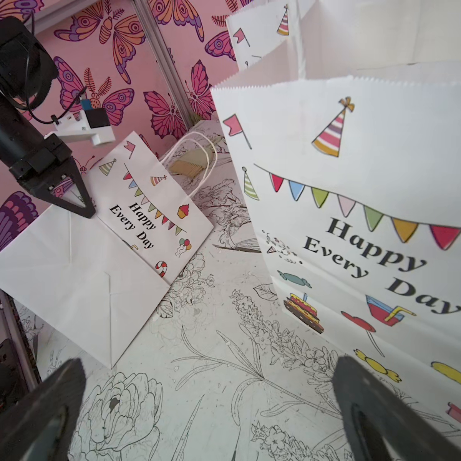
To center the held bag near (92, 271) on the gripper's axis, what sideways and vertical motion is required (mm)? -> left: 171 millimeters and down: 136 millimeters
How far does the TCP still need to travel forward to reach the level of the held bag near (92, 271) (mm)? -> 246 millimeters
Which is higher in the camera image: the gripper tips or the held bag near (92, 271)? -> the held bag near (92, 271)
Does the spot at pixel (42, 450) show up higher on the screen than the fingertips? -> no
